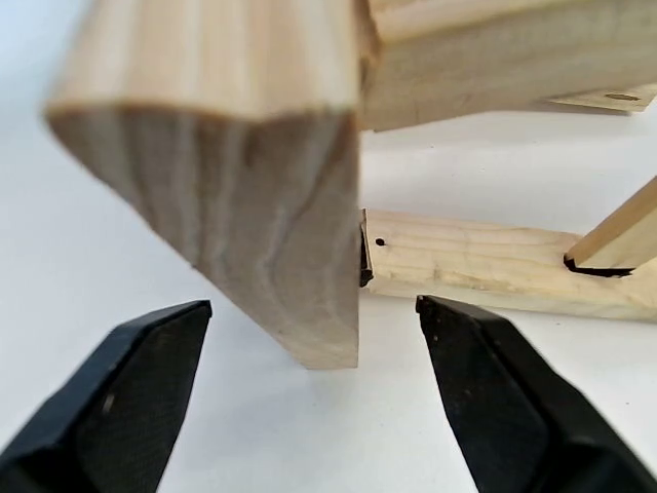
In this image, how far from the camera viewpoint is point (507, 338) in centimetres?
6.5

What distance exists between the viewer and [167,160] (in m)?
0.045

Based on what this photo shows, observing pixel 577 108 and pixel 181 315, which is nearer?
pixel 181 315

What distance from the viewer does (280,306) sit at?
0.080 meters

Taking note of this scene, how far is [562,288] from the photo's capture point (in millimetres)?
147

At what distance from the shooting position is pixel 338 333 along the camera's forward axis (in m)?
0.098

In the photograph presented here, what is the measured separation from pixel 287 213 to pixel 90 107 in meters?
0.029

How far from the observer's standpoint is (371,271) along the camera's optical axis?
145 millimetres

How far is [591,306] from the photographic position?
14.9 centimetres

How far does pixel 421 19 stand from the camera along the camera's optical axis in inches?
2.05

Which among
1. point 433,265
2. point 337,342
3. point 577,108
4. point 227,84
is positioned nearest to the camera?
point 227,84

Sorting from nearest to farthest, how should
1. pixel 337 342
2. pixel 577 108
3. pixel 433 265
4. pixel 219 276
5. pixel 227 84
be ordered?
pixel 227 84, pixel 219 276, pixel 337 342, pixel 433 265, pixel 577 108

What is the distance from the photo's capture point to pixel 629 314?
152mm

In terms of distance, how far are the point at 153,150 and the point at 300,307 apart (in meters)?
0.048

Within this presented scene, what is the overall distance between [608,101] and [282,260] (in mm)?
282

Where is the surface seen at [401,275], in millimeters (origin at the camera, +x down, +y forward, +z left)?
(1, 143, -37)

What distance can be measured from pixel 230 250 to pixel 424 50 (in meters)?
0.050

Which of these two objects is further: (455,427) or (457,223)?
(457,223)

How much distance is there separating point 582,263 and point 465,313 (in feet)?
0.372

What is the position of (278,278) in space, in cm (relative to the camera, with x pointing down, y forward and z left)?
(0.1, 6.6, 0.9)

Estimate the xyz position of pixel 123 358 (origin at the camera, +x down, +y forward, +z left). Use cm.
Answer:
(1.6, 6.1, 3.9)

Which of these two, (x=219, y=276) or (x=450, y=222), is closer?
(x=219, y=276)

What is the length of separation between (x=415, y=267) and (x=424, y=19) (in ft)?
0.340
